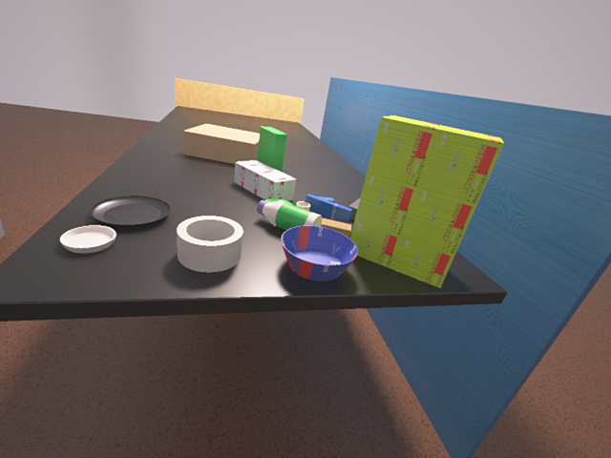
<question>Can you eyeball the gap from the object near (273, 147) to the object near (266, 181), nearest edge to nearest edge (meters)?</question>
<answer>0.017m</answer>
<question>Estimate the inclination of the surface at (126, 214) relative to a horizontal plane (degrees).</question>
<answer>0 degrees</answer>
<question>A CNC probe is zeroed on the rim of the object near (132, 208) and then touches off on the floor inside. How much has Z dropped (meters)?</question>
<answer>0.011m</answer>
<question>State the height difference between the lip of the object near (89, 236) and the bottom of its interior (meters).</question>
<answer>0.009m</answer>
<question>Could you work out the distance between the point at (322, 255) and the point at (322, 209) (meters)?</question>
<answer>0.170m</answer>
